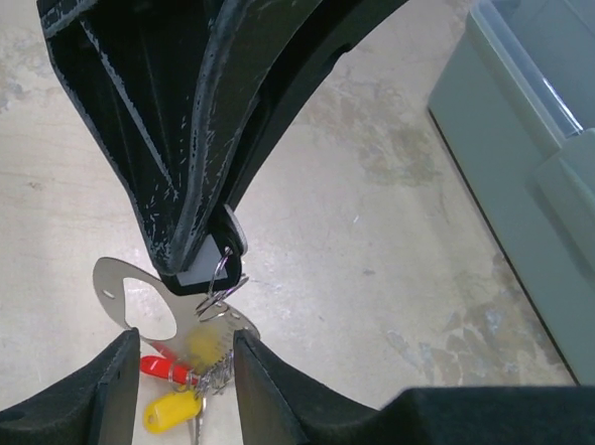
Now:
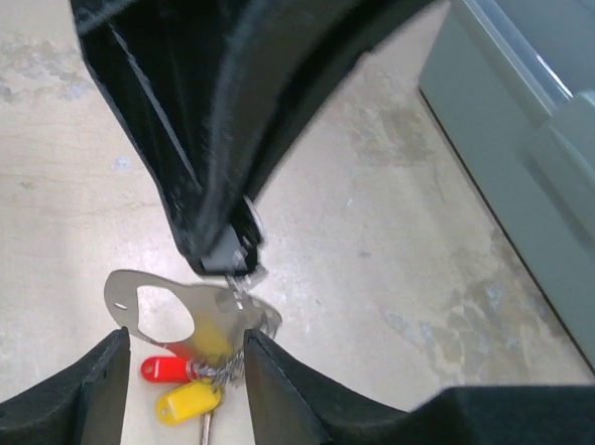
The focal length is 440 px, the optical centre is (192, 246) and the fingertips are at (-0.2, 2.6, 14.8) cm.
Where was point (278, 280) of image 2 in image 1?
[283, 294]
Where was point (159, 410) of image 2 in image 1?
[146, 417]
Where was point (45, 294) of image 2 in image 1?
[50, 297]
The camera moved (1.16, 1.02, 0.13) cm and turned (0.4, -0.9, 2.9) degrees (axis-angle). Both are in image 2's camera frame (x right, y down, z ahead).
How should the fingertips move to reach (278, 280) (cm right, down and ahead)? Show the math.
Same point in image 1: (283, 294)
Lens distortion: small, but the shift is too small to rely on once the turn is undone
Estimated depth ≈ 36.0 cm
Right of the camera = (x - centre x) × depth / focal length = (278 - 192) × 36.0 / 440 = 7.0 cm
Down from the camera = (y - centre y) × depth / focal length = (280 - 246) × 36.0 / 440 = 2.8 cm
Offset = (right, down, depth) - fingertips = (7.0, 2.8, 36.0) - (-0.2, 2.6, 14.8) = (7.2, 0.2, 21.2) cm
Is that point where the fingertips would close? no
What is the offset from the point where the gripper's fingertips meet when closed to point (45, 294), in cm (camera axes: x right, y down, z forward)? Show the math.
Same point in image 1: (50, 297)
Lens distortion: small
Corrected for the turn = (50, 297) rotated by (-0.4, 0.9, -2.9) degrees = (60, 307)
Disparity in x = 60 - 45 = 15 px
Pixels from centre = 60 - 192 = -132 px
Depth = (focal length × move right - pixels from centre × move ahead) / disparity = (440 × 1.16 - (-132) × 0.13) / 15 = (510.4 - (-17.16)) / 15 = 527.56 / 15 = 35.2 cm
Right of the camera = (x - centre x) × depth / focal length = (45 - 192) × 35.2 / 440 = -11.8 cm
Down from the camera = (y - centre y) × depth / focal length = (294 - 246) × 35.2 / 440 = 3.8 cm
Offset = (right, down, depth) - fingertips = (-11.8, 3.8, 35.2) - (-0.2, 2.6, 14.8) = (-11.6, 1.2, 20.4) cm
Is that point where the fingertips would close? no
